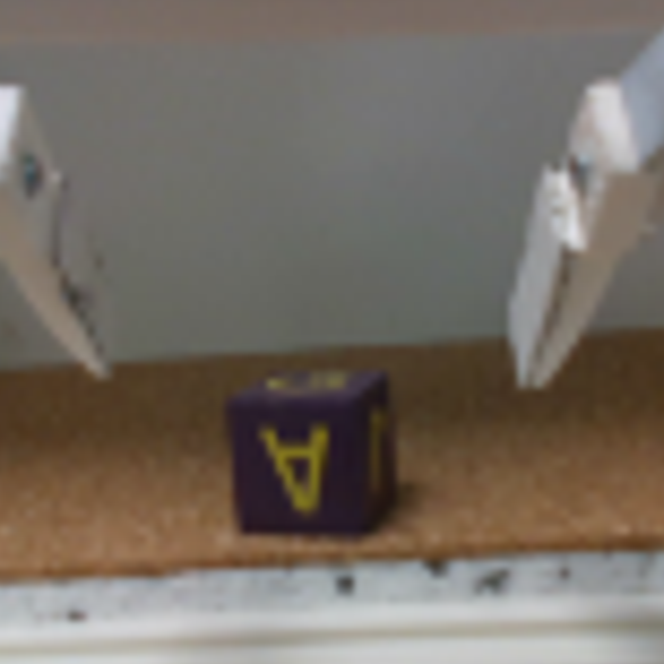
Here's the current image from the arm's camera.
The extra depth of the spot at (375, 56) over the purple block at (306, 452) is 271 mm.
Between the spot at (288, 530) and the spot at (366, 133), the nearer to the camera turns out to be the spot at (288, 530).
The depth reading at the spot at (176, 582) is 218 mm.
